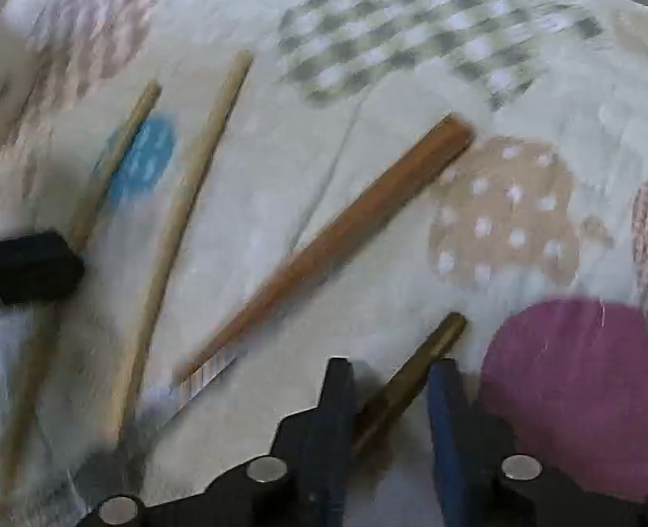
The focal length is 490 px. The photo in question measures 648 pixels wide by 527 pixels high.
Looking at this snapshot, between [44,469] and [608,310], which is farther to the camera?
[44,469]

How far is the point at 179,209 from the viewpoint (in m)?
0.164

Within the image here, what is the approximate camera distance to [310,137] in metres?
0.159

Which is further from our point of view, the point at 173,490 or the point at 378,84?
the point at 378,84

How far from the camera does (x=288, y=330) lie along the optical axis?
0.457 feet

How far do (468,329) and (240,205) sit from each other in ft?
0.269

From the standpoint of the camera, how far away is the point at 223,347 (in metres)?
0.143

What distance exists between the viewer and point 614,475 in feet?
0.331

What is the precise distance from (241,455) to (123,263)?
79 mm

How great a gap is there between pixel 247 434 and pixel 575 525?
0.308ft

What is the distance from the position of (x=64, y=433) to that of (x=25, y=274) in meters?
0.056

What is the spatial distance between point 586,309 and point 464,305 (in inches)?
1.34

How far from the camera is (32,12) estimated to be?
0.266 m

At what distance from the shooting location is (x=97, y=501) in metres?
0.136

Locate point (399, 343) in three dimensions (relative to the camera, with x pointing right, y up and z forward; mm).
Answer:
(20, -22, 129)

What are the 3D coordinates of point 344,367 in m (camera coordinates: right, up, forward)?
(0.005, -0.026, 0.118)

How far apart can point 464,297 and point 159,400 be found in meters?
0.097

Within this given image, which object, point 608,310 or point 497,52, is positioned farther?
point 497,52

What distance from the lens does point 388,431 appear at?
122 millimetres

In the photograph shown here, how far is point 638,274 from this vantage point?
0.380ft

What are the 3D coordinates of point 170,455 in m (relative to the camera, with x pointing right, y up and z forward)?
(-0.048, -0.058, 0.136)
